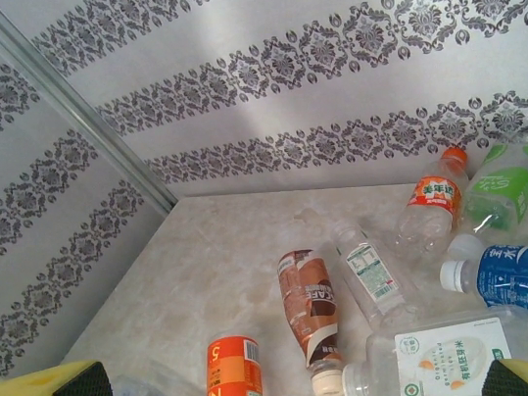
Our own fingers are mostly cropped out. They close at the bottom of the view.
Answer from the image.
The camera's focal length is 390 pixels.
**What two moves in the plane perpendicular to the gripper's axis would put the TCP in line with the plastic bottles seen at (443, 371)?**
right by 116 mm / down by 158 mm

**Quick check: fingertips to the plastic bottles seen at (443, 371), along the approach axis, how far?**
156 mm

